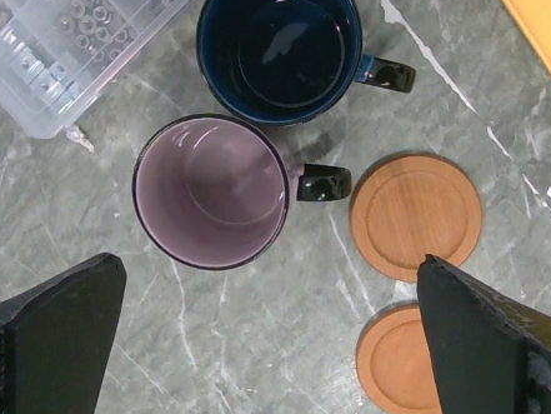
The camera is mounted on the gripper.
Input: depth check: pixel (90, 183) beyond pixel (444, 295)? Format: JSON
Output: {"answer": true}
Input: Pixel (58, 159) to pixel (90, 183), how far? I need it in centimeters. Round it. Format: JSON
Output: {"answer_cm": 3}
Input: So how far away from us is pixel (341, 232) in this picture? I need it in centimeters. Round it. Format: JSON
Output: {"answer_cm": 39}
Input: what's the gap in depth from pixel (233, 24) to pixel (58, 159)
I need it in centimeters. Round it. Format: JSON
Output: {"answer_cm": 7}
Input: How far away from the viewer does pixel (352, 68) sit? I need it in centimeters. Round it. Format: JSON
Output: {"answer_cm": 28}
Input: Taking depth into account, what's the distance between pixel (341, 232) and pixel (76, 289)? I need it in centimeters. Round it. Format: JSON
Output: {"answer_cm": 28}
